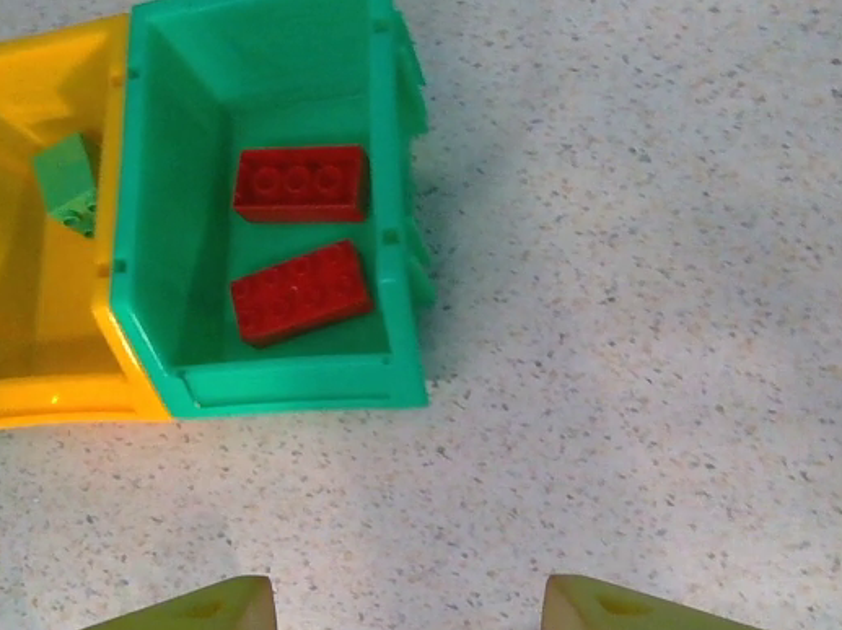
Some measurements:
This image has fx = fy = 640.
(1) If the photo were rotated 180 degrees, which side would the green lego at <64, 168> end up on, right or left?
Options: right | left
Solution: right
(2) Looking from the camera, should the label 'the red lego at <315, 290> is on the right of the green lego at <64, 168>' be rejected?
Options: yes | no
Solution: no
